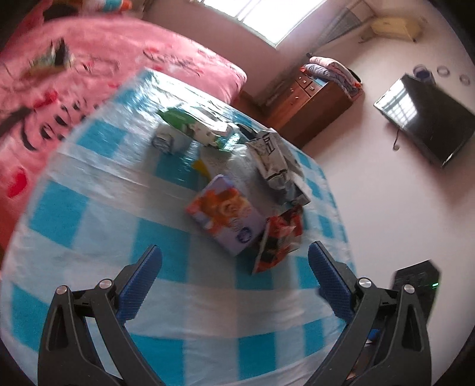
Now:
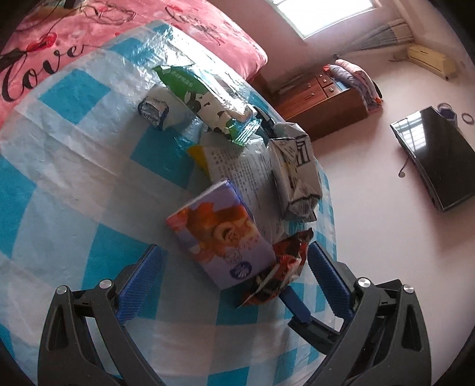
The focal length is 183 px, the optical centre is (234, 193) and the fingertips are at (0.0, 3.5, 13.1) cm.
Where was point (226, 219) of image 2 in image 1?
[225, 198]
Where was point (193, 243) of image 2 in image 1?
[207, 220]
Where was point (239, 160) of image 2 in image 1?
[228, 162]
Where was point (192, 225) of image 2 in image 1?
[203, 207]
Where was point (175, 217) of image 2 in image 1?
[191, 205]
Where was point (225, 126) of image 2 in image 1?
[213, 141]
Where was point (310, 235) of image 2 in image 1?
[300, 208]
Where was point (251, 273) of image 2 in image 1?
[252, 236]
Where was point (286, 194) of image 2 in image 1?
[263, 175]
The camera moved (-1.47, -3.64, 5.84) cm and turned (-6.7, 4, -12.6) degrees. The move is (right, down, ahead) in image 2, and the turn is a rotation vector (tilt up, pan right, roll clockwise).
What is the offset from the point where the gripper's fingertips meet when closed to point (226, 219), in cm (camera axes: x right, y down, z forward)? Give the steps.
Same point in image 1: (225, 198)
Lens distortion: small
With the camera's turn undone = (225, 198) rotated by (6.7, -4, 12.6) degrees = (214, 173)
Parallax in y = 173 - 219 = -46 px
Pixels from centre = 173 - 193 = -20 px
Depth = (focal length × move down - pixels from centre × move ahead) / parallax = (183 × (-3.64) - (-20) × 5.84) / (-46) = (-666.12 - (-116.8)) / (-46) = -549.32 / (-46) = 11.9 cm
Right of the camera = (x - centre x) × depth / focal length = (226 - 234) × 11.9 / 183 = -0.5 cm
Down from the camera = (y - centre y) × depth / focal length = (219 - 193) × 11.9 / 183 = 1.7 cm
From the fingertips = (right, down, depth) - fingertips = (-0.5, 1.7, 11.9) - (0.0, 3.5, 13.1) = (-0.5, -1.8, -1.2) cm
Between the fingers? no
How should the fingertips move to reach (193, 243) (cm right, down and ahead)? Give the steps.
Same point in image 1: (207, 220)
Lens distortion: small
With the camera's turn undone = (207, 220) rotated by (6.7, -4, 12.6) degrees = (191, 191)
Parallax in y = 191 - 243 = -52 px
Pixels from centre = 191 - 193 = -2 px
Depth = (focal length × move down - pixels from centre × move ahead) / parallax = (183 × (-3.64) - (-2) × 5.84) / (-52) = (-666.12 - (-11.68)) / (-52) = -654.44 / (-52) = 12.6 cm
Right of the camera ≈ -3.0 cm
Down from the camera ≈ 3.6 cm
From the fingertips = (right, down, depth) - fingertips = (-3.0, 3.6, 12.6) - (0.0, 3.5, 13.1) = (-3.0, 0.1, -0.5) cm
Between the fingers? maybe
